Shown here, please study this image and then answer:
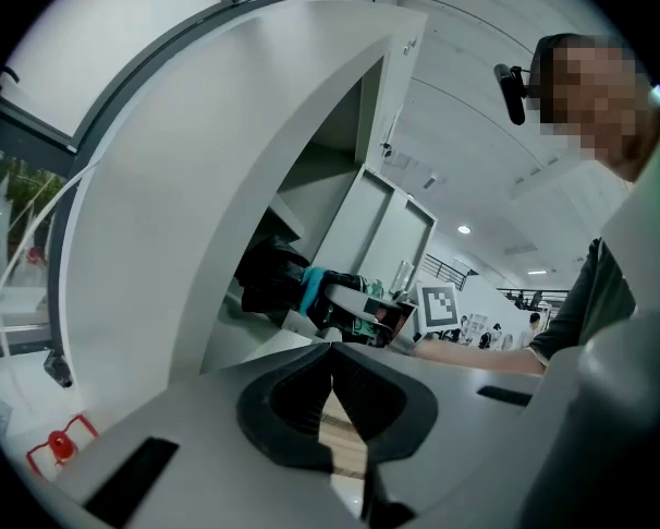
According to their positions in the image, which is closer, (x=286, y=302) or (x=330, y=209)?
(x=286, y=302)

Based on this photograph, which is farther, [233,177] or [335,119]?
[335,119]

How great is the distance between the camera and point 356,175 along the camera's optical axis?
36.2cm

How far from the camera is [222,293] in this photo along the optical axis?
0.305 ft

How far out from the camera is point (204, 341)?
0.088 meters

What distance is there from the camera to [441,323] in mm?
176

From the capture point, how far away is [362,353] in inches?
3.43

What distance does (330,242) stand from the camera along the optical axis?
1.188 feet

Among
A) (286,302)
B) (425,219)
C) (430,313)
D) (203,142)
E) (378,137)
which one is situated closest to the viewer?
(203,142)

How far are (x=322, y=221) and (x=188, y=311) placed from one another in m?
0.330

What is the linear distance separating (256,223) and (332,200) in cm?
30.9

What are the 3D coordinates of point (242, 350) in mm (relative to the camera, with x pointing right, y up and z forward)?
(-122, -121, 197)

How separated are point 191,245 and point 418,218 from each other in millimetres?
490

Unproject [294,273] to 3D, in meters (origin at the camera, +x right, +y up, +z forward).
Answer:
(-0.051, -0.013, 0.234)

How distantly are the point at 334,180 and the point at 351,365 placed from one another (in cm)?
39.6

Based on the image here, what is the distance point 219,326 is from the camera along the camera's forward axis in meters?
0.219

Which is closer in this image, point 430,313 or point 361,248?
point 430,313

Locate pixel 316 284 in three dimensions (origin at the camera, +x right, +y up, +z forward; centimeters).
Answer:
(-1.9, -2.7, 22.7)

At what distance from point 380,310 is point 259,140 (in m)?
0.209

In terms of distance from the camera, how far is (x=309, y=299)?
0.736ft

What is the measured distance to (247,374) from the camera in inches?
2.50

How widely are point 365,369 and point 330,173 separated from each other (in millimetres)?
415

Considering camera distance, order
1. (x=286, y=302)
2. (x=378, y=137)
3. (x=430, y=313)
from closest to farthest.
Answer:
(x=430, y=313)
(x=286, y=302)
(x=378, y=137)
